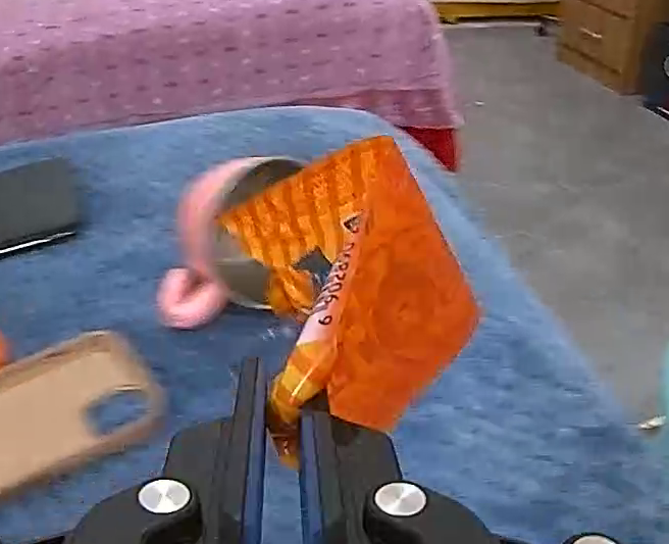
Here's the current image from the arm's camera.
(1) What's the depth of point (466,95) in this frame (centimetres)? Answer in a sentence.
Solution: In camera coordinates, point (466,95) has a depth of 190.7 centimetres.
(2) which one closer to camera, point (287,62) or point (193,473)? Answer in a sentence.
Solution: Between point (287,62) and point (193,473), the one closer to the camera is point (193,473).
(3) Can you tell how far point (308,395) is from the camera (centimetres)? Answer in a sentence.
Solution: The range from the camera to point (308,395) is 10.5 centimetres.
(4) Compared with point (667,130), is point (394,65) closer to the camera?
Solution: yep
(5) Work out how far point (539,456) is from the camera's viewpoint. [centimetres] Answer in a sentence.
Solution: Along the camera's viewing axis, point (539,456) is 26.0 centimetres out.
(6) Give an estimate of the distance between point (287,62) and point (539,456). [centimetres] Answer in a sentence.
Solution: A string stretched from point (287,62) to point (539,456) would measure 88.5 centimetres.
